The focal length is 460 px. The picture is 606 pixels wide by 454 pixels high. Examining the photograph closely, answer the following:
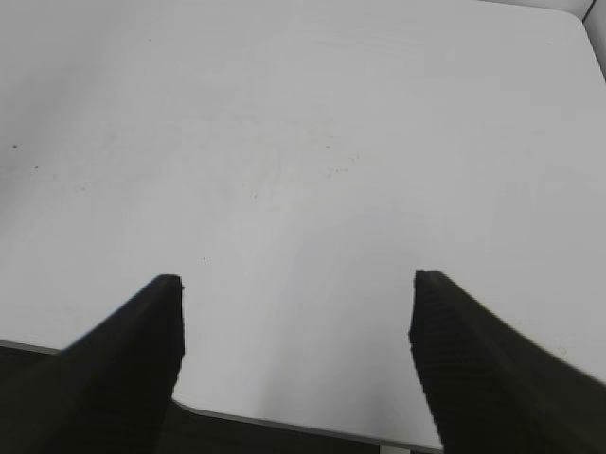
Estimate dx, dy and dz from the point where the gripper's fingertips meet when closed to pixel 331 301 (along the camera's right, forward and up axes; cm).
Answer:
(2.3, 25.0, -4.8)

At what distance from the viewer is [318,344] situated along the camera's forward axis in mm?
349

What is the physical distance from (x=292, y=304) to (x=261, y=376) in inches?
2.37

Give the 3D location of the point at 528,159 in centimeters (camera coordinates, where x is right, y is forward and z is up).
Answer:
(22.7, 47.6, 5.1)

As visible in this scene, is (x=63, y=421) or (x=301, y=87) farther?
(x=301, y=87)

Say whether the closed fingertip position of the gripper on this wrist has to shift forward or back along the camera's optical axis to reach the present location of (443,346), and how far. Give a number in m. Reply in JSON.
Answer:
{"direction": "back", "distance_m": 0.020}

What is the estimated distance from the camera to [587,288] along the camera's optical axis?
389mm

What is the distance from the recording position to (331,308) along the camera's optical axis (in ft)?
1.206

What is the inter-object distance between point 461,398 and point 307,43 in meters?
0.541

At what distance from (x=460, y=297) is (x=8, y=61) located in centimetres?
59.7

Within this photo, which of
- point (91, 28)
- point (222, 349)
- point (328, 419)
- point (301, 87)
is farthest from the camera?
point (91, 28)

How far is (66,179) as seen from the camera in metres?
0.433

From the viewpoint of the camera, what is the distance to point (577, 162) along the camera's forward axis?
0.476 m

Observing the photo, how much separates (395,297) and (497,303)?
0.271ft

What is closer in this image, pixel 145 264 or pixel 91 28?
pixel 145 264

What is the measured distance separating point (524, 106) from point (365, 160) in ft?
0.670

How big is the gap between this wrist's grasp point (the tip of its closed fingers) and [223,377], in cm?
23.8

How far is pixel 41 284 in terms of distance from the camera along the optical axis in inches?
14.47

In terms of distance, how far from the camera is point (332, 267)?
0.390m

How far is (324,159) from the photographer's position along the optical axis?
1.523ft

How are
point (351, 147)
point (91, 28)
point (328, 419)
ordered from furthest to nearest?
1. point (91, 28)
2. point (351, 147)
3. point (328, 419)

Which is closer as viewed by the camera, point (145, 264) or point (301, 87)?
point (145, 264)

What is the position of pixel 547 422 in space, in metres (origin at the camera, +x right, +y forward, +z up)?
(0.032, 0.062, -0.028)

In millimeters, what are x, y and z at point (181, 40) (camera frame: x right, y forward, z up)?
(-150, 568, 207)

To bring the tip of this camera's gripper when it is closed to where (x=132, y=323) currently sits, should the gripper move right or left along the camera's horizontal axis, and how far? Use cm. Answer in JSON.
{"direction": "left", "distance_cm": 3.3}

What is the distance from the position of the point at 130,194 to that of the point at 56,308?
0.384 ft

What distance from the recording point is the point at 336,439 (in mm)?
333
